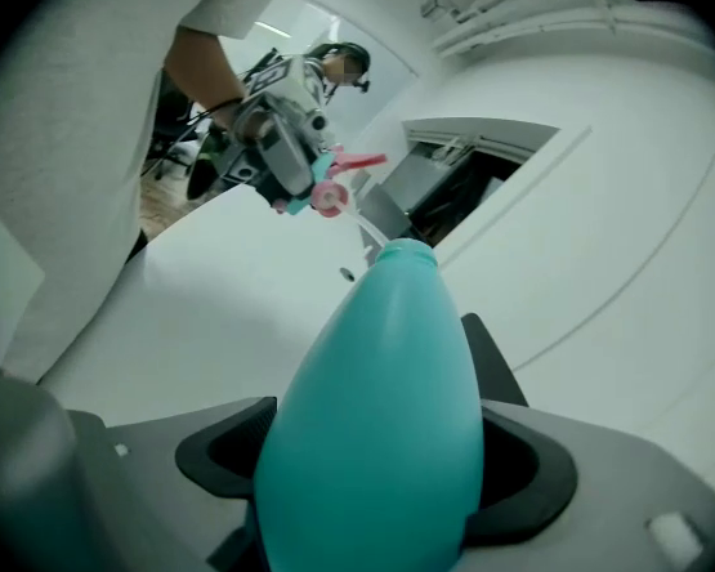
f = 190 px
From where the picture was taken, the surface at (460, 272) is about 65 centimeters away.
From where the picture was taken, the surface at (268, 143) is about 15 centimeters away.
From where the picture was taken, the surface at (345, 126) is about 194 centimeters away.
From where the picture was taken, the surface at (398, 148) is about 214 centimeters away.
